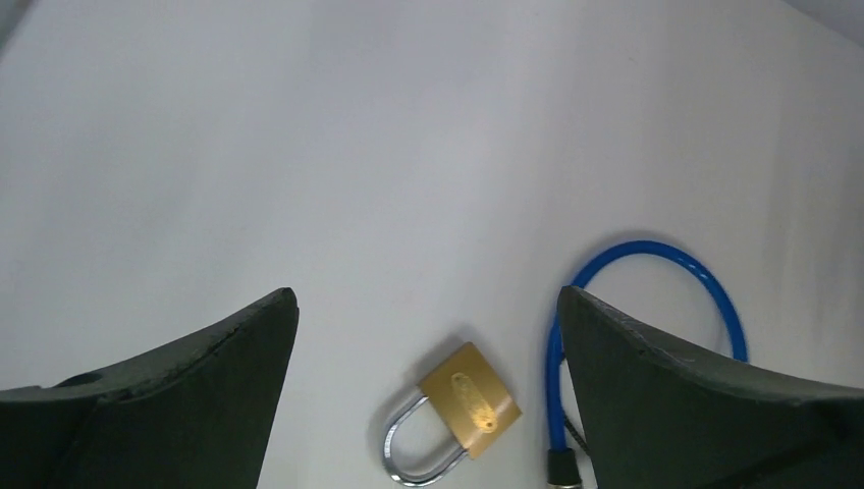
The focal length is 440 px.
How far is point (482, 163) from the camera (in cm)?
36.5
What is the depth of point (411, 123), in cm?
35.4
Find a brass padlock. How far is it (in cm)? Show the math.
Location: (463, 389)
Opposite edges: (416, 392), (471, 457)
Span in the image = √((471 − 416)² + (457 − 392)²) = 85 px
Actual span ≈ 5.9 cm
Distance = focal length × actual span ÷ span in the image = 440 × 5.9 ÷ 85 = 30.5 cm
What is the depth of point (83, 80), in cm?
29.5
